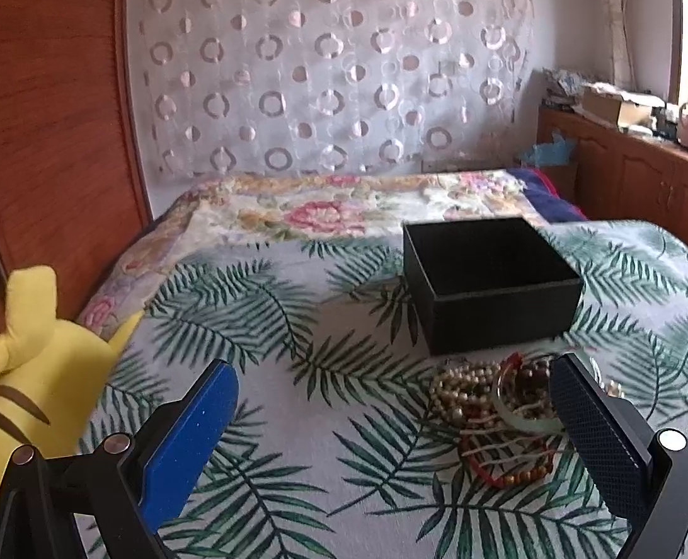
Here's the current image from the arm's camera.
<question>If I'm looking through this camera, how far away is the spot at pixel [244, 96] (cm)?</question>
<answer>192.1</answer>
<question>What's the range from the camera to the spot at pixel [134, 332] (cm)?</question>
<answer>33.9</answer>
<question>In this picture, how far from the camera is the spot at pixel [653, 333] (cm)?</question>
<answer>27.1</answer>
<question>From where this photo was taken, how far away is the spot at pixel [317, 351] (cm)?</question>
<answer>31.0</answer>
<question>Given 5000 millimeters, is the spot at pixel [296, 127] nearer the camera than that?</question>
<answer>Yes</answer>
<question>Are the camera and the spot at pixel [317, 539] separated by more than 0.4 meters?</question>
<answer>No</answer>
